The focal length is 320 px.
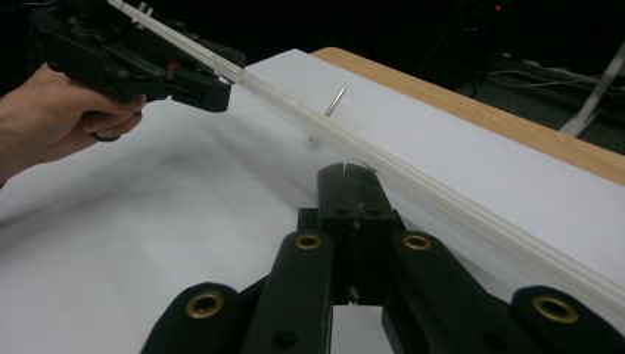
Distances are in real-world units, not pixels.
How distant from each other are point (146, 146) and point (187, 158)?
0.062 m

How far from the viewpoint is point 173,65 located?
9.03 inches

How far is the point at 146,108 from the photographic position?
1.500ft

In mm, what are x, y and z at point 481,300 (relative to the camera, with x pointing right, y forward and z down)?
(30, 56, 21)

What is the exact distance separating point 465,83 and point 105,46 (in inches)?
71.36

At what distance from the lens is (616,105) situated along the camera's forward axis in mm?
1496

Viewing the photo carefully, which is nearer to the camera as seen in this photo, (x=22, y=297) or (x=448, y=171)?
(x=22, y=297)

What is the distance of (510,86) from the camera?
1.692 m

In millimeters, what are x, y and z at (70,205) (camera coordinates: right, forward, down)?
(-245, 322, 28)

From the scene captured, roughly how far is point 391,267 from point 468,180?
300mm

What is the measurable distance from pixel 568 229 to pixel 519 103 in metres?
1.570

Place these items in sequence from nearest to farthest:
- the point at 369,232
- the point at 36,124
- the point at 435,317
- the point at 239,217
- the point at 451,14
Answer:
1. the point at 435,317
2. the point at 369,232
3. the point at 36,124
4. the point at 239,217
5. the point at 451,14

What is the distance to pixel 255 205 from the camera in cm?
31.8

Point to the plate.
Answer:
(444, 193)

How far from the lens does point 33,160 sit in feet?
0.846

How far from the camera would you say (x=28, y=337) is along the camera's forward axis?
23.0 centimetres

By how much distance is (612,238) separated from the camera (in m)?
0.277

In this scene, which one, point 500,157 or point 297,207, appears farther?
point 500,157
